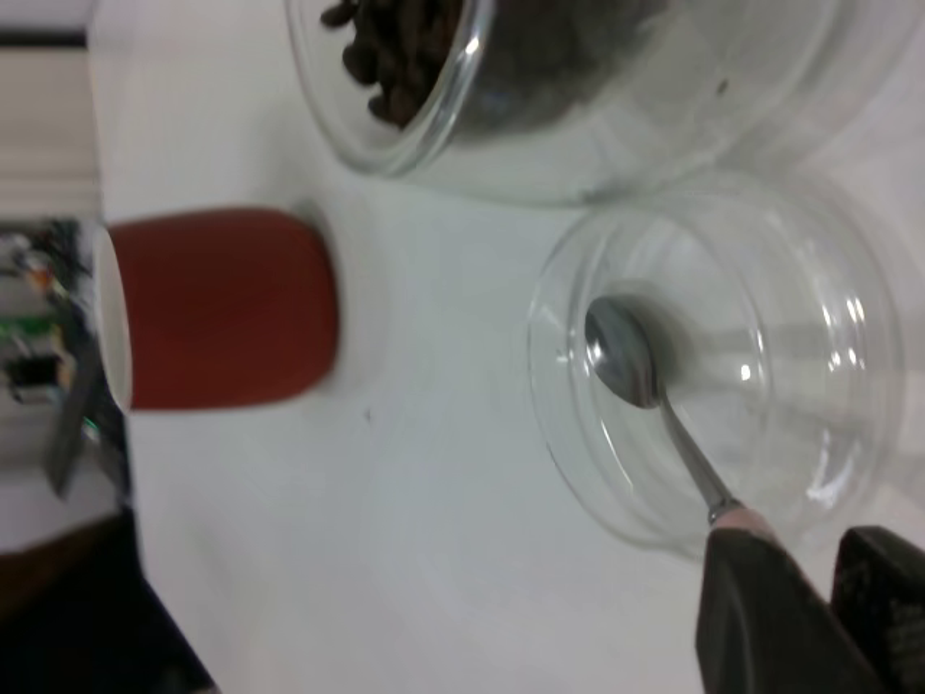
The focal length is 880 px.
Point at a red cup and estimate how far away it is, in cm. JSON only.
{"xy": [217, 308], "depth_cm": 35.8}
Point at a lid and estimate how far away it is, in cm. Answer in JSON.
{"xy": [811, 362], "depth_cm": 16.7}
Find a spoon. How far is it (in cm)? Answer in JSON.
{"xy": [629, 356], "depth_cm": 19.5}
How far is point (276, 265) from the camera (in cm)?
37.0
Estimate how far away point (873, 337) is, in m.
0.157
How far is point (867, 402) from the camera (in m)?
0.160
